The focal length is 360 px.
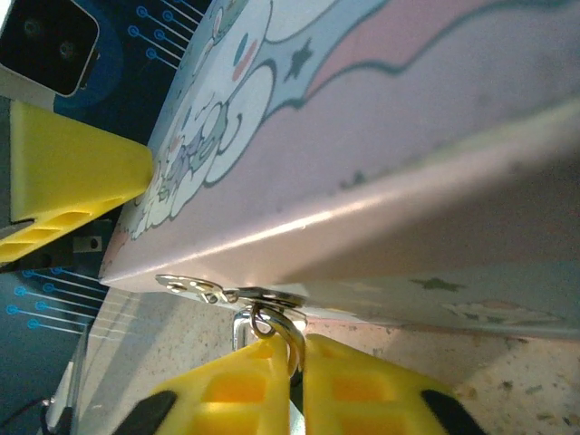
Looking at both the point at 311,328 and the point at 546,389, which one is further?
the point at 311,328

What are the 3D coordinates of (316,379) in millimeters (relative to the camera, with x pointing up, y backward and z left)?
(-30, -68, -5)

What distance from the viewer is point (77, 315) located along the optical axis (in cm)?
67.9

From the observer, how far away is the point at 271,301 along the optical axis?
9.4 cm

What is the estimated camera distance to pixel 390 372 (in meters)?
0.070

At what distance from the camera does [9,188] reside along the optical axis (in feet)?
0.320

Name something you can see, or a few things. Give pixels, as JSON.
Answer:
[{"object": "silver metal hasp", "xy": [212, 292]}, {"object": "small silver metal padlock", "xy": [243, 332]}]

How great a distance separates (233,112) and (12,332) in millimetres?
782

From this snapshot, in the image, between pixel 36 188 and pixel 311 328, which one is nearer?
pixel 36 188

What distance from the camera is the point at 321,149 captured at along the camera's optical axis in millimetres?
41

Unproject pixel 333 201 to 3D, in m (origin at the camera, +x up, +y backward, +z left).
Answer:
(0.002, -0.037, -0.004)

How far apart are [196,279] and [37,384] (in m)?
0.812

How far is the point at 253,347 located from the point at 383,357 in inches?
1.81

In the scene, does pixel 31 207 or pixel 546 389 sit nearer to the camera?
pixel 546 389

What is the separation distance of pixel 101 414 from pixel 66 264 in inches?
10.29

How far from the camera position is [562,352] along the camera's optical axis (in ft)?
0.236

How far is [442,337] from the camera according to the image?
0.094 m

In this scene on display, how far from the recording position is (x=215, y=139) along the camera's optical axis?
73 millimetres
